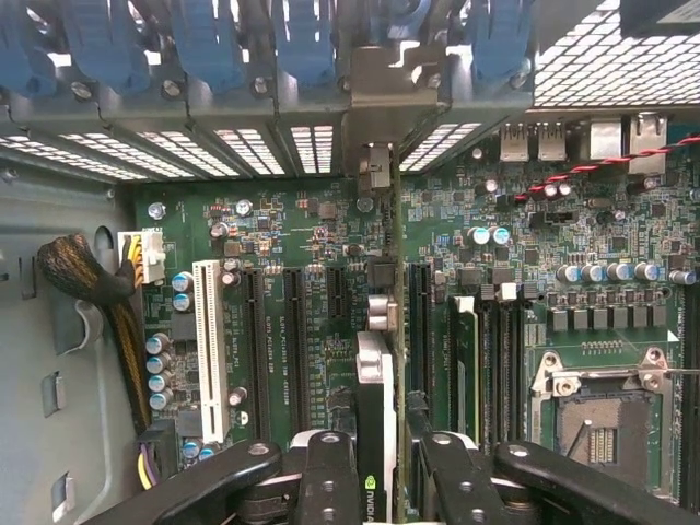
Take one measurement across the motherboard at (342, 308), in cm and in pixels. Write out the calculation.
Real size: about 27.7 cm
Opposite edges: (144, 299), (686, 326)
Size in pixels = sqrt((686 - 144)^2 + (326 - 299)^2) = 543 px
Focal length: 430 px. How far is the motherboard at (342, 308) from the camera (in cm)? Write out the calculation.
Depth = focal length * real size / size in pixels = 430 * 27.7 / 543 = 21.9 cm
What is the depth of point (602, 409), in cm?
22.2
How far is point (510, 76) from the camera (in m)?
0.098
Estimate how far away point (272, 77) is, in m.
0.098
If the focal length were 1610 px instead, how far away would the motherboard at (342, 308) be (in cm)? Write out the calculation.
Depth = focal length * real size / size in pixels = 1610 * 27.7 / 543 = 82.1 cm
